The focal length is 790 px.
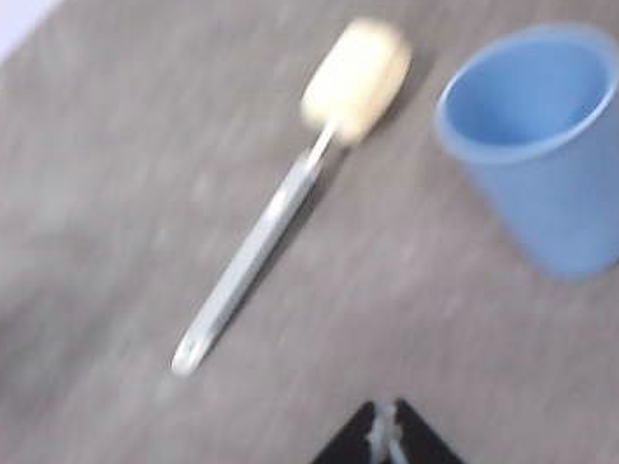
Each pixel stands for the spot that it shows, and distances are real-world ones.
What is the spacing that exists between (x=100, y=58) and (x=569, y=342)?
62.9 cm

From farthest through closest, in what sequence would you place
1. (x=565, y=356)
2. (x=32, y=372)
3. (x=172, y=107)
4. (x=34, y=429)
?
(x=172, y=107) > (x=32, y=372) > (x=34, y=429) > (x=565, y=356)

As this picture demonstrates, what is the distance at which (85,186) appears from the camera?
69.5cm

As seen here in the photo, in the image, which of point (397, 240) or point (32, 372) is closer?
point (397, 240)

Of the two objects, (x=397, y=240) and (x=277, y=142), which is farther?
(x=277, y=142)

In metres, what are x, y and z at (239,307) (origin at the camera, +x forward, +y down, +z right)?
(0.507, 0.048, -0.044)

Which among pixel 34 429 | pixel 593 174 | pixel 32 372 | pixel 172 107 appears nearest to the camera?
pixel 593 174

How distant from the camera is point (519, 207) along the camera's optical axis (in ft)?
1.160

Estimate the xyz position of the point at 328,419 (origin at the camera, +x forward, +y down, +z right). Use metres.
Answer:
(0.417, 0.100, 0.010)

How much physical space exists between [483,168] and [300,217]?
21.4 cm

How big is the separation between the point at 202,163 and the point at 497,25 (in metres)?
0.248

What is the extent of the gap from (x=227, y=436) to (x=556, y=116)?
0.811ft

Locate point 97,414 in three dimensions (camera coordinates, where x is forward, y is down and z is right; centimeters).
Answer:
(50.4, 11.4, -13.1)

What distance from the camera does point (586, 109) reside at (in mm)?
371

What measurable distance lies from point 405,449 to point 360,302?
1.183 ft

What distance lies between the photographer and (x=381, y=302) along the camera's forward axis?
452mm

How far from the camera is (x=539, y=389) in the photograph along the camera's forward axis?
367mm

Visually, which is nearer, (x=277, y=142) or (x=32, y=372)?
(x=32, y=372)

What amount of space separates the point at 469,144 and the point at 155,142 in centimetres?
38.0

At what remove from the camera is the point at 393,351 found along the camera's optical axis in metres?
0.425

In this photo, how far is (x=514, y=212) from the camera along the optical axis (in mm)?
361

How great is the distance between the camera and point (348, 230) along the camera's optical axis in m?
0.505

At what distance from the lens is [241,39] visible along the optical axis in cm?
73.9
